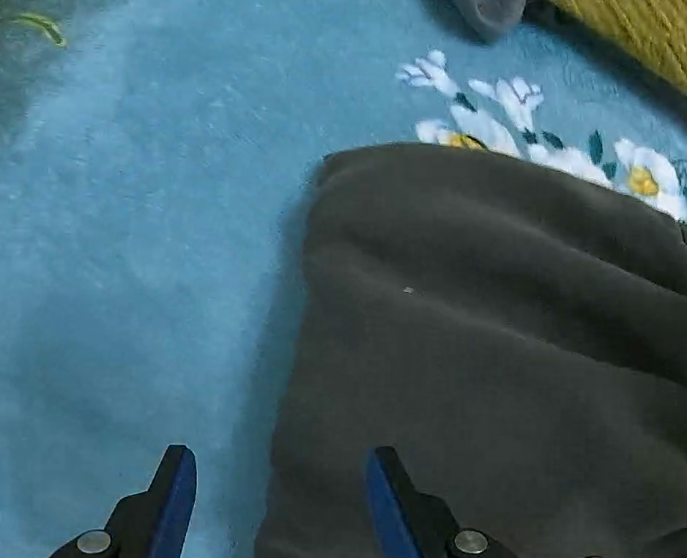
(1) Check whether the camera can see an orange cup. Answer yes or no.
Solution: no
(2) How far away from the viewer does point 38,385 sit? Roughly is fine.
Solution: ~8 in
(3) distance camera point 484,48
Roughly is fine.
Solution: ~10 in
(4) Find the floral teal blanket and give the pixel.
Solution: 105,250
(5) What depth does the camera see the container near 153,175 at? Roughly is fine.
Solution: no container visible
